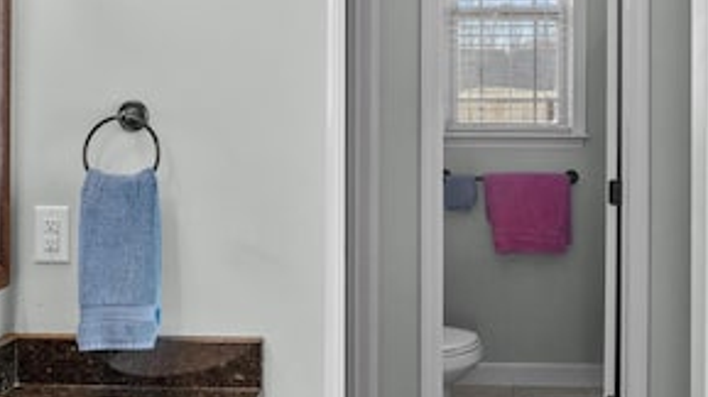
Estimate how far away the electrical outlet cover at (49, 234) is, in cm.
202.1
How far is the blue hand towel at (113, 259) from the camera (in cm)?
190.2
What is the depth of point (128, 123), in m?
1.991
